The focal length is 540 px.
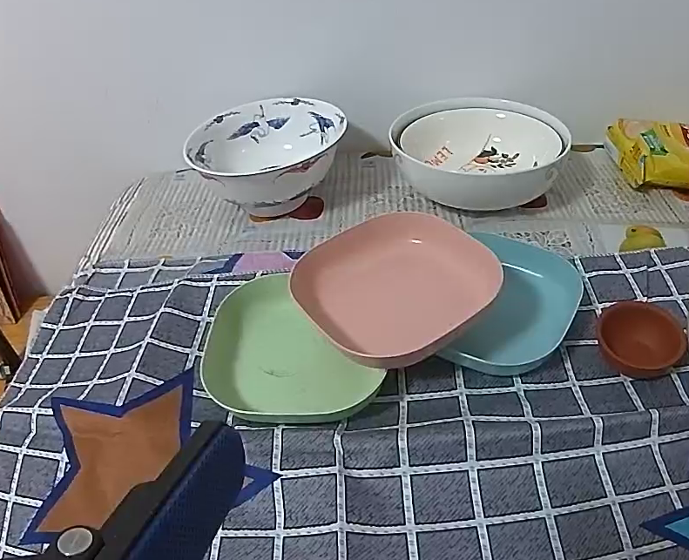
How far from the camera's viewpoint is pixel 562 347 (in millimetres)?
390

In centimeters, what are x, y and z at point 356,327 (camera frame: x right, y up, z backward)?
(0.9, -3.5, -39.6)

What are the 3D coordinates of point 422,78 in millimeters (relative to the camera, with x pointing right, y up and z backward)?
(86, 244, -614)

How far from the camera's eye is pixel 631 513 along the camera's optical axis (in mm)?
275

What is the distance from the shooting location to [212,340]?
411 millimetres

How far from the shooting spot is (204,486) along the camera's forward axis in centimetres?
9.5

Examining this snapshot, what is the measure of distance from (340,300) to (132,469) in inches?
8.01

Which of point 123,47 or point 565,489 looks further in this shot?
point 123,47

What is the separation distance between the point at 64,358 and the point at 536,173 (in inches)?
18.58

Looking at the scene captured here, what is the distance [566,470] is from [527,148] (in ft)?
1.30

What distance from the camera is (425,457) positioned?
32.5 cm

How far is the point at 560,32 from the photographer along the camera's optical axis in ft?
1.85

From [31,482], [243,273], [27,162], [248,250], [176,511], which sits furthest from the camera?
[27,162]

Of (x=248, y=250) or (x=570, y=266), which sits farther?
(x=248, y=250)

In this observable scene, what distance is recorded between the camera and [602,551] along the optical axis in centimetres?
26.2

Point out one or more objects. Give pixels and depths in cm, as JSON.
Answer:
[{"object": "pink plate", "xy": [396, 292], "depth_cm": 41.4}, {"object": "green plate", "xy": [283, 357], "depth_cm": 42.1}, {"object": "blue plate", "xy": [523, 309], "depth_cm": 42.4}, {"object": "checked cloth", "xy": [479, 540], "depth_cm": 28.6}]

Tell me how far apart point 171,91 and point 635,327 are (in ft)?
1.94

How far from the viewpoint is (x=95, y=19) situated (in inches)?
22.63
